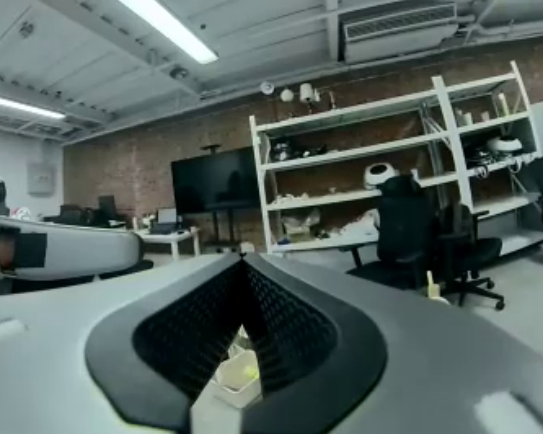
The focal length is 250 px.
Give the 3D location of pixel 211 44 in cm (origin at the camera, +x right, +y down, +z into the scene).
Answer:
(-64.4, -183.5, 216.8)

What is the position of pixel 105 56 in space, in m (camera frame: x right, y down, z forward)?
(-1.902, -1.705, 1.997)

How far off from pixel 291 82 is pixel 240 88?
0.73 metres

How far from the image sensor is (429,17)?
1.78 metres

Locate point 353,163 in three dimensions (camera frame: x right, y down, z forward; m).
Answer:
(0.982, -0.594, 2.860)

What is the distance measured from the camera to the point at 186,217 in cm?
353.2

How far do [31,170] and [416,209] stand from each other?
20.657 feet

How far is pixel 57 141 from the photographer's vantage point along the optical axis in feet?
13.53

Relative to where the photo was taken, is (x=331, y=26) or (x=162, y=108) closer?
(x=331, y=26)

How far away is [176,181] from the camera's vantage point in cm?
309.1

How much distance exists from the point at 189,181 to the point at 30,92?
2.77 m

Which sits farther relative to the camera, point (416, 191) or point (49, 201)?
point (49, 201)

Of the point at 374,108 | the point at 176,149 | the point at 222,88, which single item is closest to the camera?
the point at 374,108

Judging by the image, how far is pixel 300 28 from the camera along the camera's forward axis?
2163 mm

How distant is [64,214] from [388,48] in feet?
13.80

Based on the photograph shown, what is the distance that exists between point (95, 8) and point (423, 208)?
10.653 ft

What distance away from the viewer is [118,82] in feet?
8.76

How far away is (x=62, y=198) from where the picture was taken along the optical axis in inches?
174.59

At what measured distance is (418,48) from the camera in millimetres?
2312

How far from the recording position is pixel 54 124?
11.451 ft

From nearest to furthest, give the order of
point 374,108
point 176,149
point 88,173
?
point 374,108, point 176,149, point 88,173

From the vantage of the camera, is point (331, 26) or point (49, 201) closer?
point (331, 26)

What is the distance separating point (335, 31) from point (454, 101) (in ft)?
5.63
